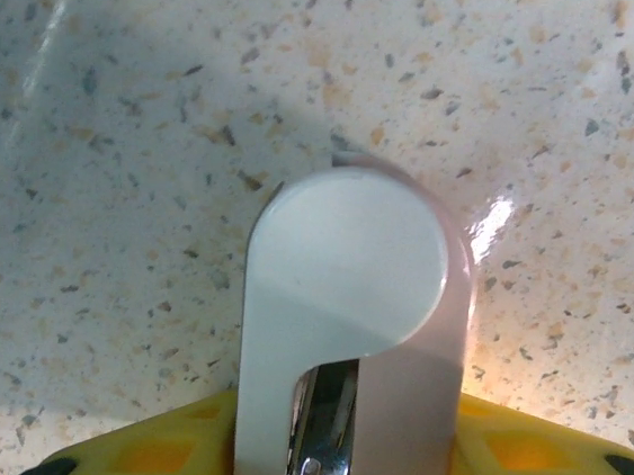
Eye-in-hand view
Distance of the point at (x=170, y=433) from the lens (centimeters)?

Around 7.1 cm.

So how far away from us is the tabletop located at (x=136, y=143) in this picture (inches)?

Around 3.1 in.

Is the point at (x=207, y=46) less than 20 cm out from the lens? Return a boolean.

True

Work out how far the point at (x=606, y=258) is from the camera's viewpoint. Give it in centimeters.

Around 8.5 cm.

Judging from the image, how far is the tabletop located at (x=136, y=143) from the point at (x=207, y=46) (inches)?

Around 0.8 in.

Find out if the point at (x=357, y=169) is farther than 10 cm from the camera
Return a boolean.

False

